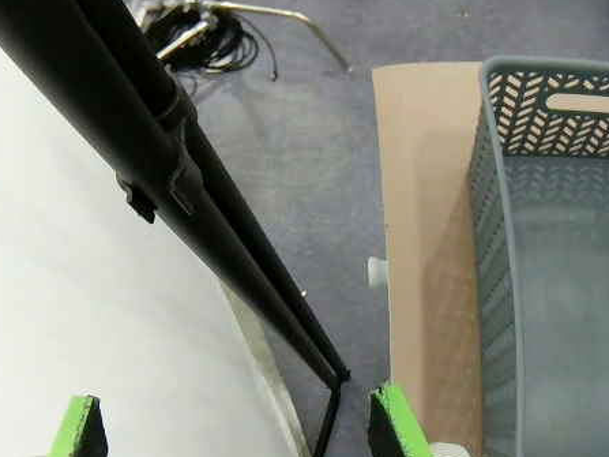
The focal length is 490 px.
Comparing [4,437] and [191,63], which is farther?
[191,63]

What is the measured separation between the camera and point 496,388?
310 mm

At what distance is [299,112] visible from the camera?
1578 mm

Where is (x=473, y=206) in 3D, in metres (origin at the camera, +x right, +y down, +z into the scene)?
(0.144, -0.020, 0.405)

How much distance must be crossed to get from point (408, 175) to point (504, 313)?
7.32 inches

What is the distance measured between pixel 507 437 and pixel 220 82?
1.609m

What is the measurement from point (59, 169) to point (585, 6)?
1.968 metres

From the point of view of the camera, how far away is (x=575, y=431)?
337mm

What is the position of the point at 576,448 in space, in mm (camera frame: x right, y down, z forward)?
(226, 172, 332)

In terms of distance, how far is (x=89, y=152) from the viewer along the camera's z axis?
828 mm

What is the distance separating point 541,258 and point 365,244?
974 mm

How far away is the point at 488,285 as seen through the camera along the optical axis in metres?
0.347

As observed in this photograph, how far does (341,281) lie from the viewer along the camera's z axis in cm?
133.7

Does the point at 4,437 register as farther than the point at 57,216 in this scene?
No

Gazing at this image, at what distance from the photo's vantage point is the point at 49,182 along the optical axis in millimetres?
598

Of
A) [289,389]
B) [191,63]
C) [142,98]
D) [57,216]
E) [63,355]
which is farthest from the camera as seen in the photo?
[191,63]

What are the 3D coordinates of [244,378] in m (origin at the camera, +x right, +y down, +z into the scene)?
(-0.130, 0.331, 1.054)

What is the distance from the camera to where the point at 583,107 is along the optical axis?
379mm

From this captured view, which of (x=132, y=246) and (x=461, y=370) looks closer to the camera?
(x=461, y=370)

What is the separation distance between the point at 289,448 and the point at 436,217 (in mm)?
851

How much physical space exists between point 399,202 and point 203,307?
0.701 m

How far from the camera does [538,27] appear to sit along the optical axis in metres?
1.606

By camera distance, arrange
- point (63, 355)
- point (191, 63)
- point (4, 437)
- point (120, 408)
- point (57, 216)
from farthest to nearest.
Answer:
1. point (191, 63)
2. point (57, 216)
3. point (120, 408)
4. point (63, 355)
5. point (4, 437)
